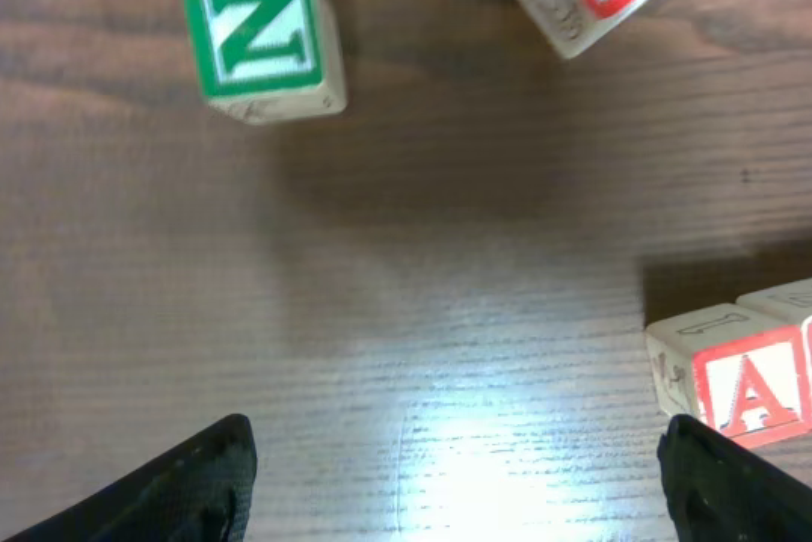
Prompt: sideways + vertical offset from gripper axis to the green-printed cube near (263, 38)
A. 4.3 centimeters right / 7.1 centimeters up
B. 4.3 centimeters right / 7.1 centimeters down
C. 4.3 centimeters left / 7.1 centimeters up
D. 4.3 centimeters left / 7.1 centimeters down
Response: C

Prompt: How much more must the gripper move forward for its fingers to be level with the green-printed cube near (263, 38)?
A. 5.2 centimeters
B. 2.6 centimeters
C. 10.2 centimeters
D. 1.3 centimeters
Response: A

